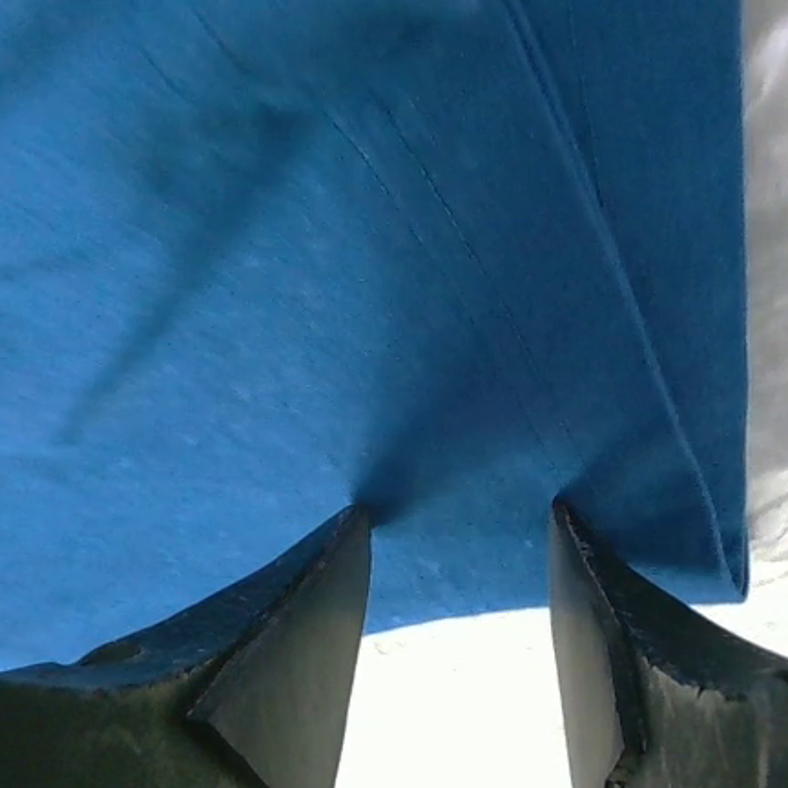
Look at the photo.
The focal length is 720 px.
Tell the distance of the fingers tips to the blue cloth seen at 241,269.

6.6 centimetres

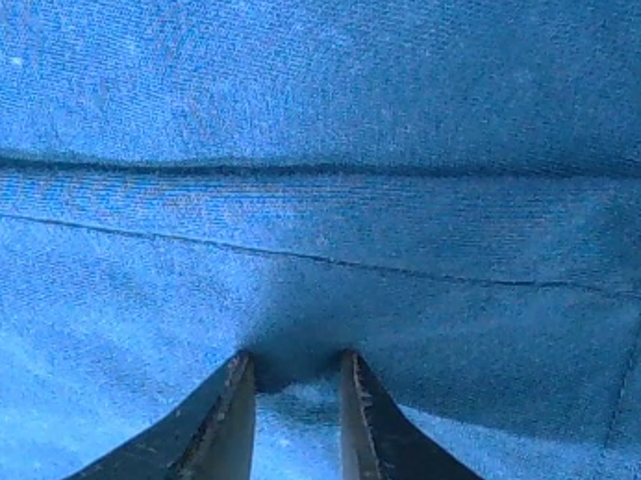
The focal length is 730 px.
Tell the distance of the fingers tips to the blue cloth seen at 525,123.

7.0 centimetres

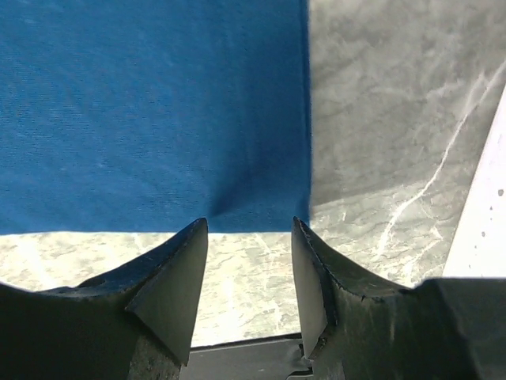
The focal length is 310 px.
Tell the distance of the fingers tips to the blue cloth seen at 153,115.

6.5 centimetres

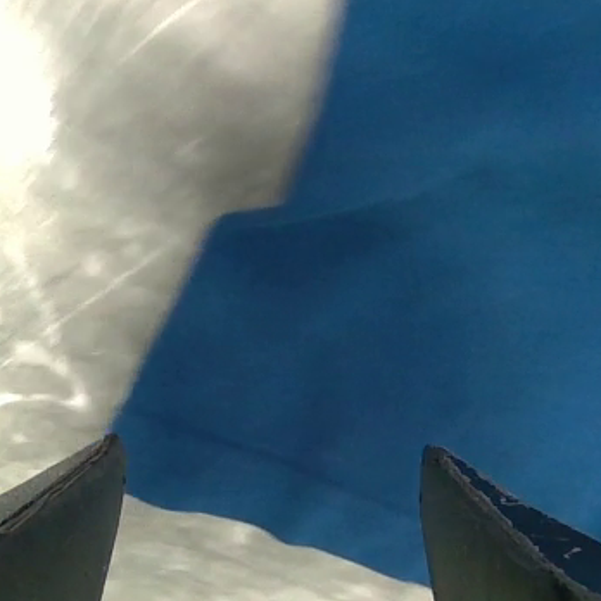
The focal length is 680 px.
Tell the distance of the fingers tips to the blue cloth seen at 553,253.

8.6 centimetres

